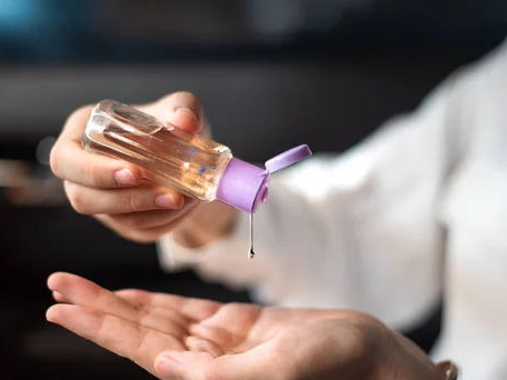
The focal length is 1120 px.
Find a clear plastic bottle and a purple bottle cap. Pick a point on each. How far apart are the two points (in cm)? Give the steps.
Clear plastic bottle: at (182, 158), depth ~ 57.8 cm
Purple bottle cap: at (254, 179), depth ~ 56.2 cm
Gap in the image plane ~ 3.9 cm
Depth gap = 57.8 - 56.2 = 1.6 cm
Distance = sqrt(gap in the image plane**2 + depth gap**2) = sqrt(3.9**2 + 1.6**2) = 4.2 cm
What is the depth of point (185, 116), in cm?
58.7
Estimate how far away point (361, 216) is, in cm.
84.9
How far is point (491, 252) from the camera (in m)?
0.773
